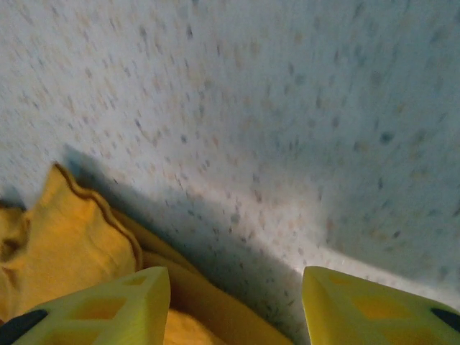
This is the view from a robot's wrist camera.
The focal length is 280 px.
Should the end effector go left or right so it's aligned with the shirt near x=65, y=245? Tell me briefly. Hmm, left.
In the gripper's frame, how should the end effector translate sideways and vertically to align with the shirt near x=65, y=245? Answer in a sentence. You'd move 9.2 centimetres to the left and 3.0 centimetres down.
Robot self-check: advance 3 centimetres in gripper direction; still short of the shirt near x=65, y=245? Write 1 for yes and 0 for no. 1
